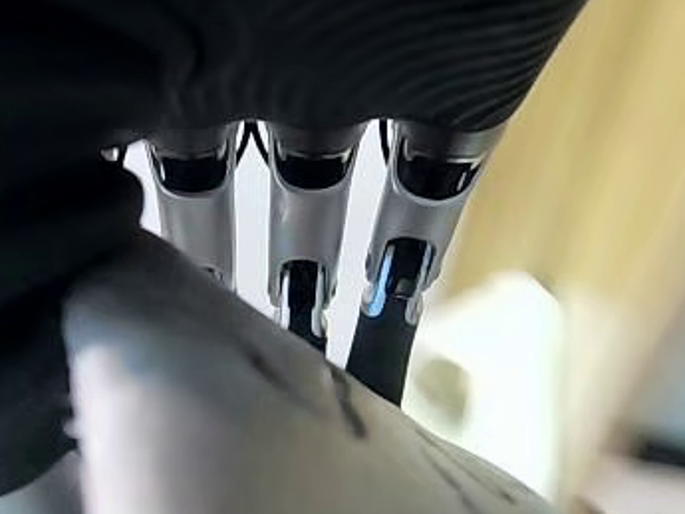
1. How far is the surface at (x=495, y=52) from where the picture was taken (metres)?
Approximately 0.074 metres.
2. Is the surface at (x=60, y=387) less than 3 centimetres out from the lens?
No.
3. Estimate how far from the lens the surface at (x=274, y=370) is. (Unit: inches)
2.7 inches from the camera.
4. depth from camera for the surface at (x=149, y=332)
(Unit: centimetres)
Approximately 6.3 centimetres.
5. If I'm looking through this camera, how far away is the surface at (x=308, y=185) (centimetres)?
That's 13.1 centimetres.
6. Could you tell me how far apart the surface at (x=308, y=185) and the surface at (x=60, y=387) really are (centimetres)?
The distance is about 7.9 centimetres.
